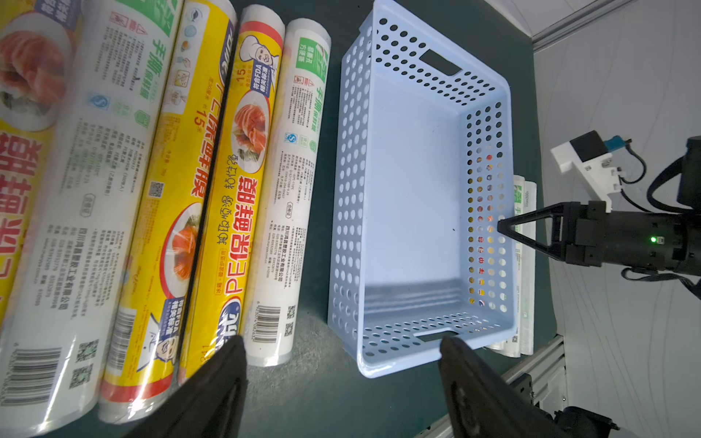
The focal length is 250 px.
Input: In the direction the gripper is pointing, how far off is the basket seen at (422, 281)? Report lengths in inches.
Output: 8.4
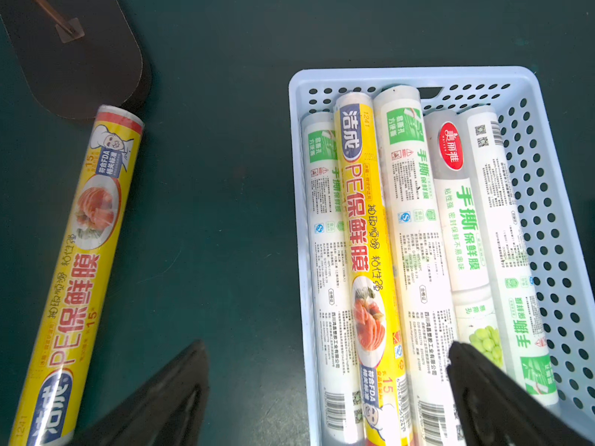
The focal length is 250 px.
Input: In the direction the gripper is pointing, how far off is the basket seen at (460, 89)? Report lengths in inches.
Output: 8.8
